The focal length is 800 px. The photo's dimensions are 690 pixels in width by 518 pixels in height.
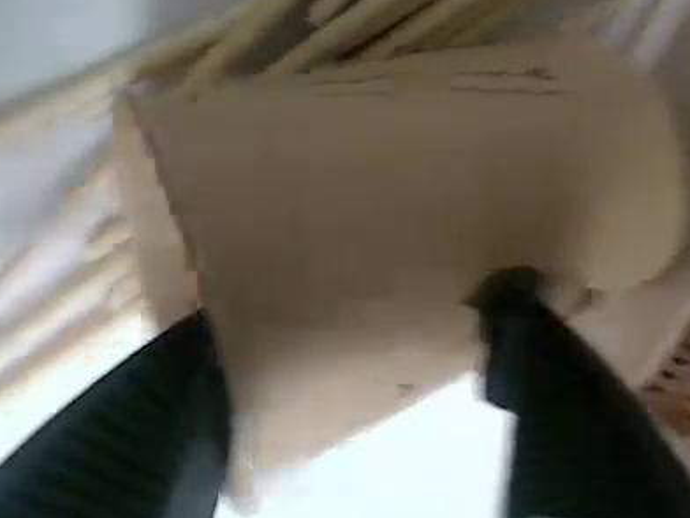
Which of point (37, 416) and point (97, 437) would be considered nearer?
point (97, 437)

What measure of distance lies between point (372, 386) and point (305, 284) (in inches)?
0.87

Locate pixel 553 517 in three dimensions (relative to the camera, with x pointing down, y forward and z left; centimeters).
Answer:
(2.7, 8.7, -2.2)

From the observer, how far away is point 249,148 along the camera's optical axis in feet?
0.393

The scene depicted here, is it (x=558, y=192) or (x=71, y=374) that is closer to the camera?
(x=558, y=192)

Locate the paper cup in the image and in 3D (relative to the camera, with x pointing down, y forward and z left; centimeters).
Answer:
[416, 198], at (-1.0, 12.8, -1.1)

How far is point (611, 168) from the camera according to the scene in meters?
0.146

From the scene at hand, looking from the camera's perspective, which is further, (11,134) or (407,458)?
(407,458)

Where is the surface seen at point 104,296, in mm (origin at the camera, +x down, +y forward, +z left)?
(9, 180, 55)

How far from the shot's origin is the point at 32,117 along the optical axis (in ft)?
0.509

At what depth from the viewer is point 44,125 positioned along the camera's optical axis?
0.515ft

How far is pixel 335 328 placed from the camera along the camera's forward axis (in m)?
0.124

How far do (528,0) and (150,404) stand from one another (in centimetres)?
12.5

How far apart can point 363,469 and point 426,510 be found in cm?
2.5

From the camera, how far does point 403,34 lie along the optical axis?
170 millimetres

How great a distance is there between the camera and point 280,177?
0.120m

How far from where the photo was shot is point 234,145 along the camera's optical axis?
11.9 cm

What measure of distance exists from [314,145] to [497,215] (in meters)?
0.034
